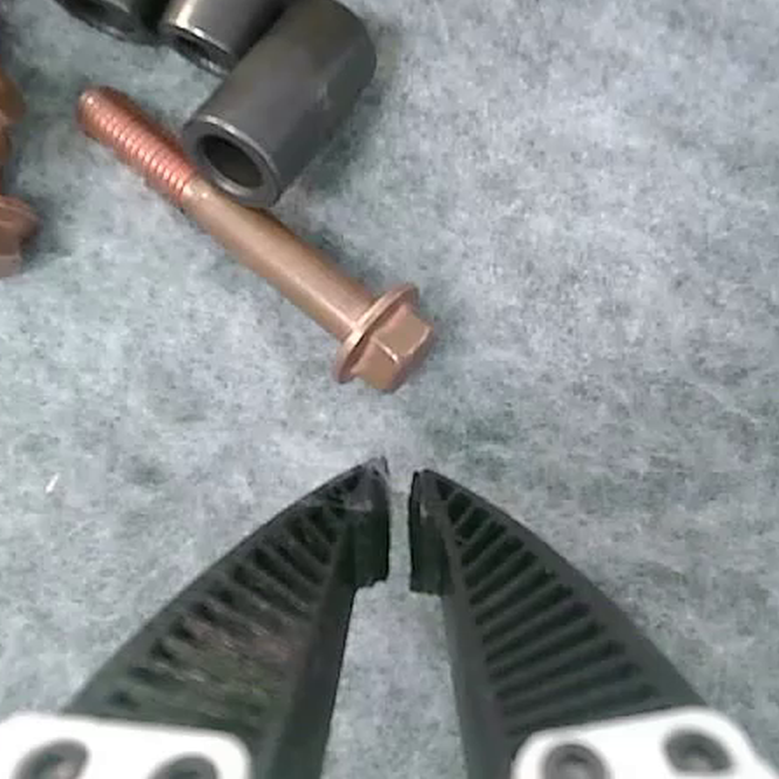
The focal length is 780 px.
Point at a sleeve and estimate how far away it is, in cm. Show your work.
Position in the image: (277, 98)
Edge pixels: (214, 182), (356, 17)
Size in the image = √((356 - 214)² + (182 - 17)²) = 218 px
True size ≈ 3.6 cm
Distance = focal length × true size / size in the image = 780 × 3.6 / 218 = 12.9 cm
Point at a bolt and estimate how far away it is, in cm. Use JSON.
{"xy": [265, 257], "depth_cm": 13.2}
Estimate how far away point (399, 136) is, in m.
0.14
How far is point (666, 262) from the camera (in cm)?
14.3
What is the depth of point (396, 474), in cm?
13.7
